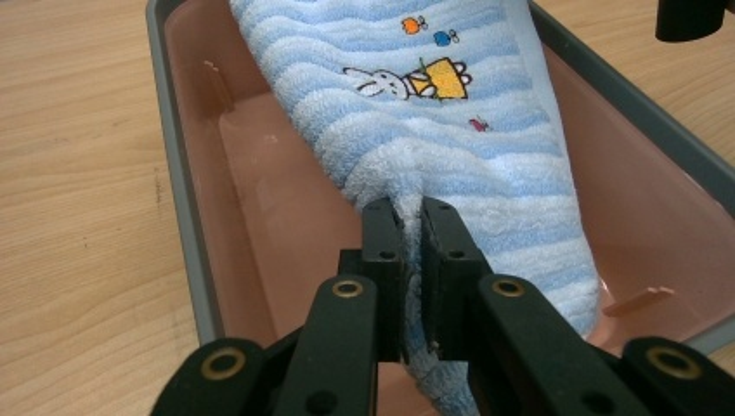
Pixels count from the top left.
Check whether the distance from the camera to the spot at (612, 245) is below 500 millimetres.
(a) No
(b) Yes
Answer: (b)
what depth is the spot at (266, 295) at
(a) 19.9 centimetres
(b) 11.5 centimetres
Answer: (a)
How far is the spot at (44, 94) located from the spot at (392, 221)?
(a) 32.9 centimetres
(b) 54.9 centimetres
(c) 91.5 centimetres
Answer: (a)
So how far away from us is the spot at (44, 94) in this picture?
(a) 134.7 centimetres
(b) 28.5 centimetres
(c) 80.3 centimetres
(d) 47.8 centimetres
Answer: (b)
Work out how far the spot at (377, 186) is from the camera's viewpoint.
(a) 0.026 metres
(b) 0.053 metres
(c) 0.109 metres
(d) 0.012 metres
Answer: (c)
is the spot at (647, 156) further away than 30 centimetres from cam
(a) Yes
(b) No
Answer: (b)
